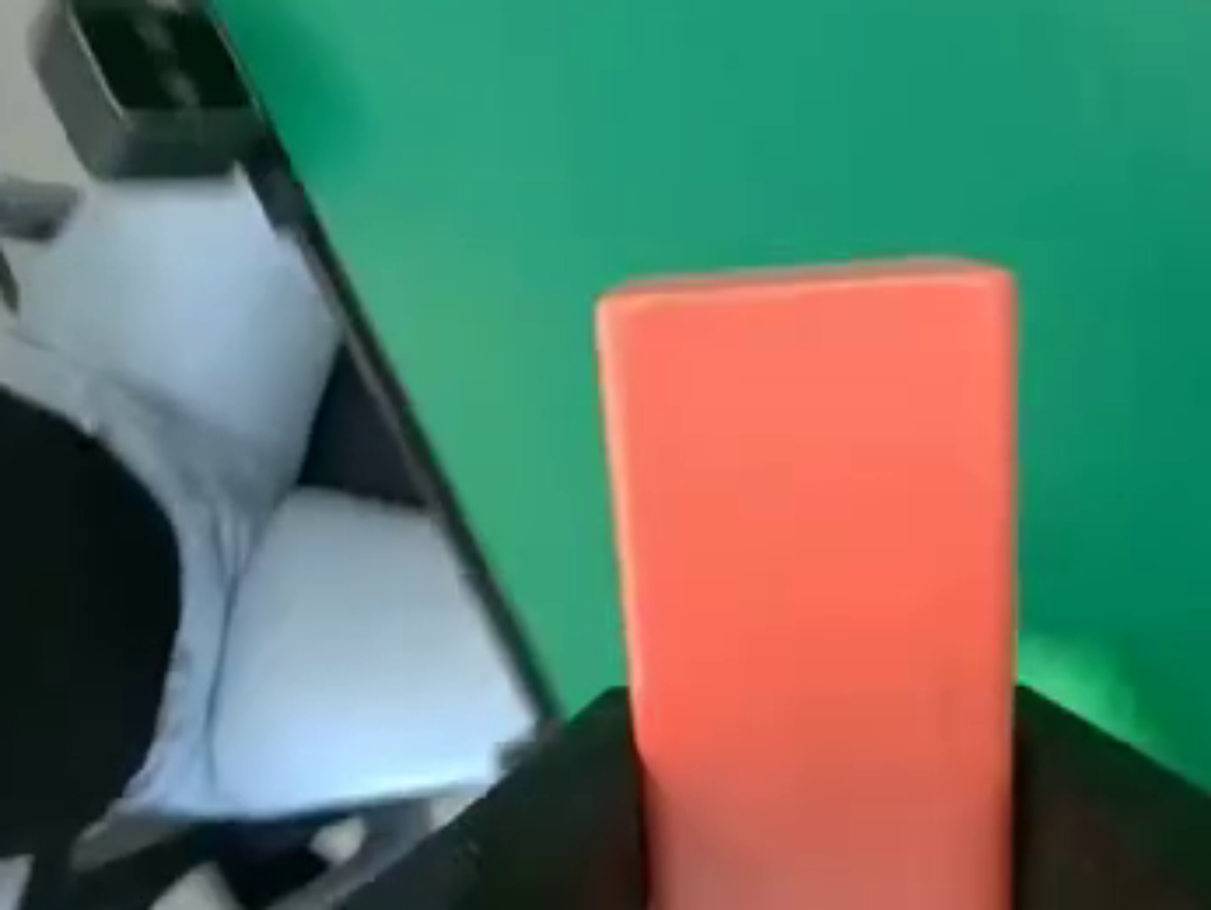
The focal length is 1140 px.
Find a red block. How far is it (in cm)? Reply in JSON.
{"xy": [810, 635], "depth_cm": 8.6}
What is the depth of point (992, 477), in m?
0.082
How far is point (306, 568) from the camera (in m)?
0.729
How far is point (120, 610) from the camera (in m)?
0.682
